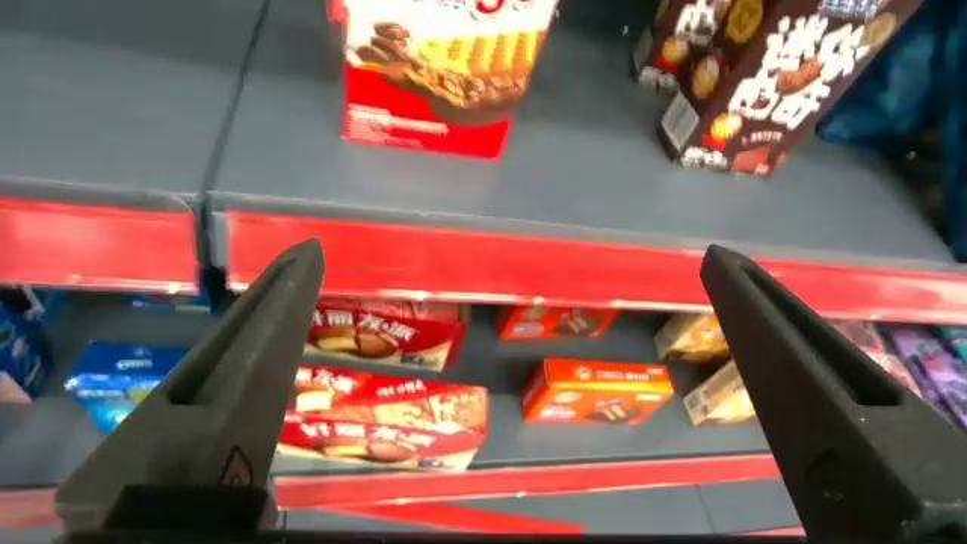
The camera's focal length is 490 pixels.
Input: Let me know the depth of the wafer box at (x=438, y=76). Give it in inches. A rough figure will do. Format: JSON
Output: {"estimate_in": 11}
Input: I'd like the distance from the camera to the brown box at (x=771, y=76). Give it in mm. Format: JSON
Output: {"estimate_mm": 320}
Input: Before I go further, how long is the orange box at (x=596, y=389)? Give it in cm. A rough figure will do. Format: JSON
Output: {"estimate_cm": 20}
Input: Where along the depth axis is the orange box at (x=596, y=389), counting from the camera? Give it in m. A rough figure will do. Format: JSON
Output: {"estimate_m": 0.62}
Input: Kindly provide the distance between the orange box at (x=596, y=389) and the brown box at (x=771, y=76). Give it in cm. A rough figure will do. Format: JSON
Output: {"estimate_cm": 41}
